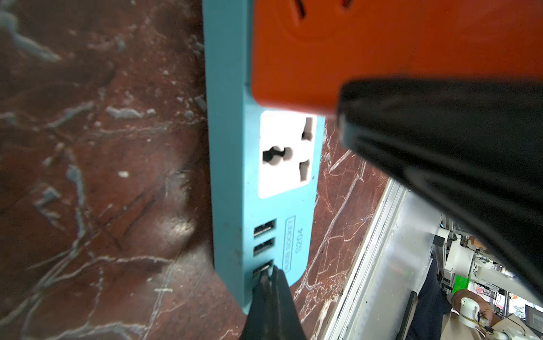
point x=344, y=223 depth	21.6cm
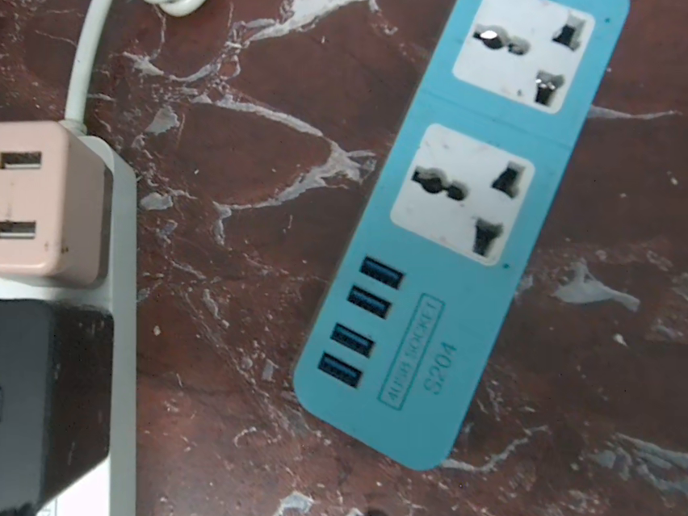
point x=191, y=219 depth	20.7cm
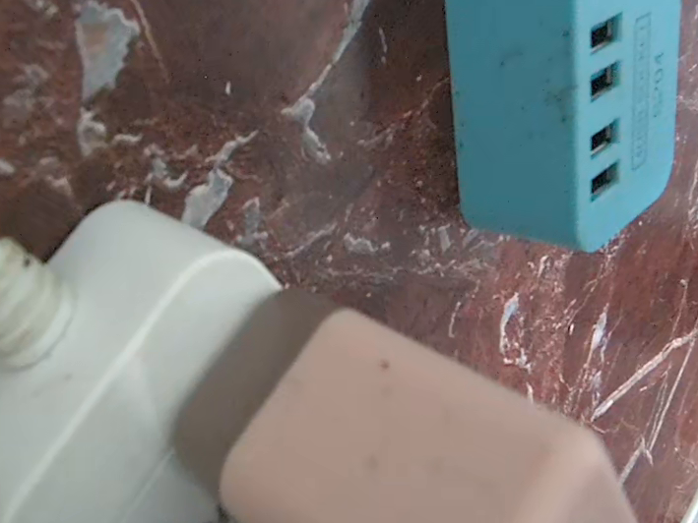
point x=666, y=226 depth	27.8cm
